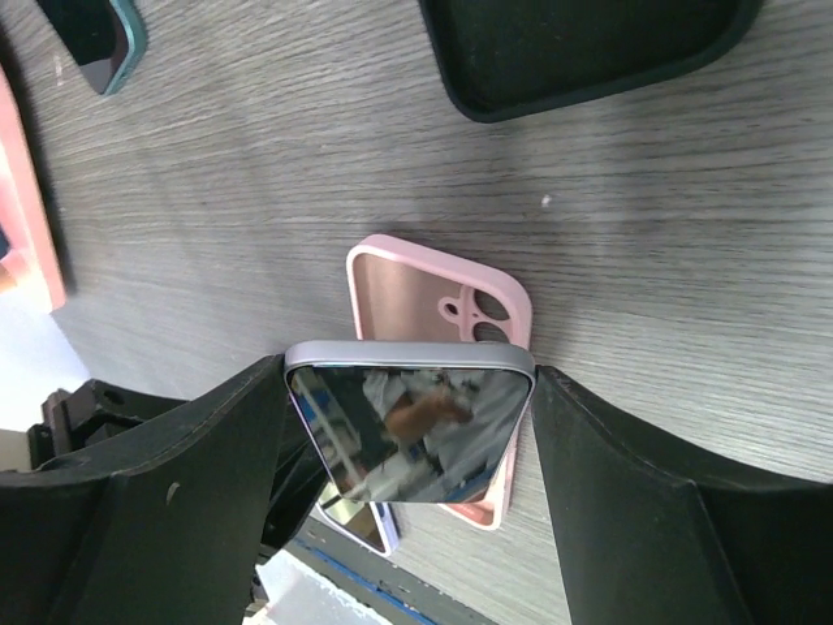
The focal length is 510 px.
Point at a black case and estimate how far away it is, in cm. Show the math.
Position in the image: (518, 57)
Opposite edges: (437, 61), (713, 61)
Span in the image = 713 - 437 = 276 px
True span: about 6.8 cm
Distance = focal length * true span / span in the image = 510 * 6.8 / 276 = 12.6 cm
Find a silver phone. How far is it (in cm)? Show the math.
Position in the image: (411, 422)
Opposite edges: (303, 421), (518, 421)
Span in the image = 518 - 303 = 215 px
True span: about 6.7 cm
Distance = focal length * true span / span in the image = 510 * 6.7 / 215 = 15.9 cm
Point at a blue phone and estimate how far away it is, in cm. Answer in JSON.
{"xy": [102, 33], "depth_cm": 23.7}
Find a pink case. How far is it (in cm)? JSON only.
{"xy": [409, 287], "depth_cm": 20.3}
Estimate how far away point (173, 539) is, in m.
0.08
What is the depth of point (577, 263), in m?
0.16
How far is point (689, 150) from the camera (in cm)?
12.3
